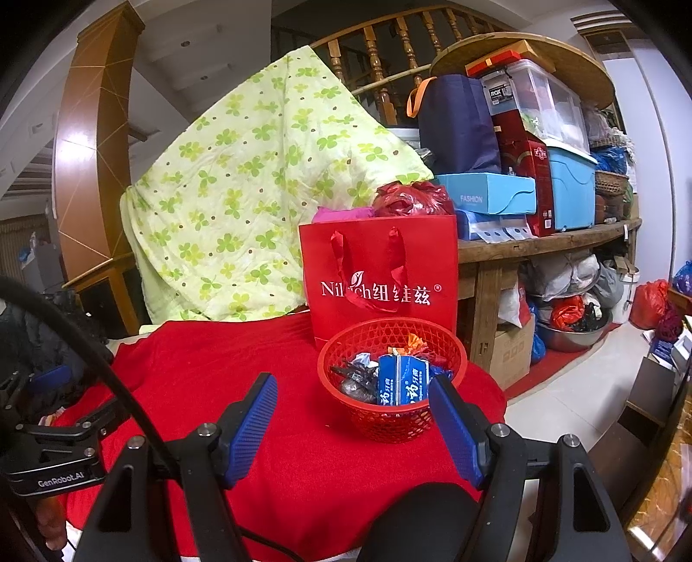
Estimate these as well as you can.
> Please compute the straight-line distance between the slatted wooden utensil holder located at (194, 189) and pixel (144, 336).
I don't see any slatted wooden utensil holder in this image.
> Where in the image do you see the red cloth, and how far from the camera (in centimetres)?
(208, 389), 61.7 cm
